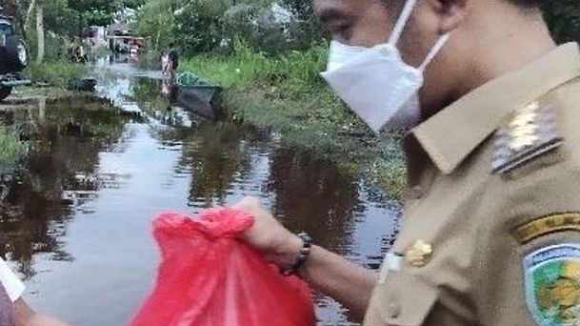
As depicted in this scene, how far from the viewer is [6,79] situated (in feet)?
60.0

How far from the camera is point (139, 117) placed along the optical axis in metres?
17.3

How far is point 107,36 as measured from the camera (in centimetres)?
6049

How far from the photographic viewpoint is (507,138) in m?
1.01

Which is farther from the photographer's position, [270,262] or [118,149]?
[118,149]

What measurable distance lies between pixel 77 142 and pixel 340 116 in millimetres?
5111

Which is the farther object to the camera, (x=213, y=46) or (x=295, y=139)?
(x=213, y=46)

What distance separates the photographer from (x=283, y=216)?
25.9 feet

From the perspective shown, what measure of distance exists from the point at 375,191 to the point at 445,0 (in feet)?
27.4

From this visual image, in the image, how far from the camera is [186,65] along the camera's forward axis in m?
30.3

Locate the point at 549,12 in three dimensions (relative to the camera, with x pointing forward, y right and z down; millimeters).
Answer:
(8452, 2360, -1368)

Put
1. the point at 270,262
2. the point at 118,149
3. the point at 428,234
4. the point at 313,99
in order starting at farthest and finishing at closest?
the point at 313,99 → the point at 118,149 → the point at 270,262 → the point at 428,234

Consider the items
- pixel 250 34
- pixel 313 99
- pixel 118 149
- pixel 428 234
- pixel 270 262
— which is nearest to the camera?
pixel 428 234

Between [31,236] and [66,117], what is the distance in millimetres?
9865

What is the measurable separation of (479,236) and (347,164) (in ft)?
33.5

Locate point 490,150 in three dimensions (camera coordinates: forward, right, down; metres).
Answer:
(1.04, 0.23, -0.01)

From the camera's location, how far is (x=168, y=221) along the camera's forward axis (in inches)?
54.4

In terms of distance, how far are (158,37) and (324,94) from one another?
78.6 ft

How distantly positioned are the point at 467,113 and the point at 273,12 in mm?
25165

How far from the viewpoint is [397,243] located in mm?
1130

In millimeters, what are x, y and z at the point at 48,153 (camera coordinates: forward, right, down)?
(11500, -3248, -130)

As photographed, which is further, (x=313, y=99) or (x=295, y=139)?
(x=313, y=99)

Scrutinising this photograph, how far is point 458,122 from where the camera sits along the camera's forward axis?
1.08 m
